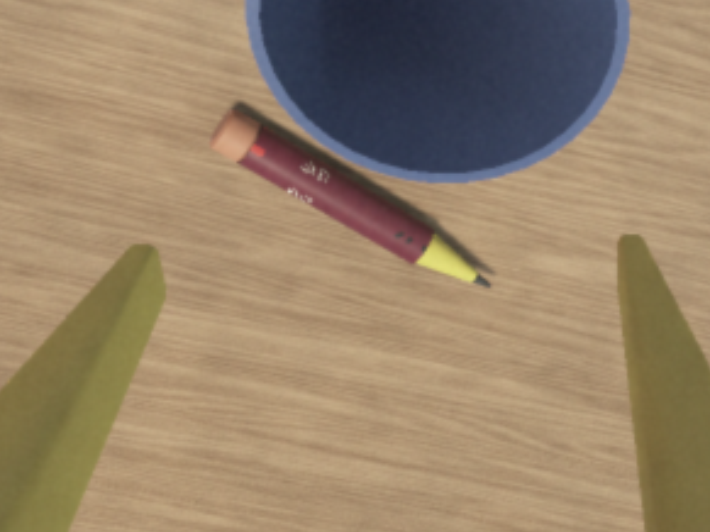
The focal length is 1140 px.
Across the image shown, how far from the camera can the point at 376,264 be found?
407 millimetres

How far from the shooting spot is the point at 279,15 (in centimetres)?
27.1

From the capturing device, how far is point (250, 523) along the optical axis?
0.504 meters

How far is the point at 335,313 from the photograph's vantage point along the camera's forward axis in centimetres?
42.4

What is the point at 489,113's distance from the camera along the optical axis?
292 millimetres

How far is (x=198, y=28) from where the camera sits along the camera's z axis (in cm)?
35.4

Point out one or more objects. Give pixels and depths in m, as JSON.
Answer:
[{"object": "marker", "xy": [335, 196], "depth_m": 0.373}]

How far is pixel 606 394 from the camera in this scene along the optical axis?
0.437 metres
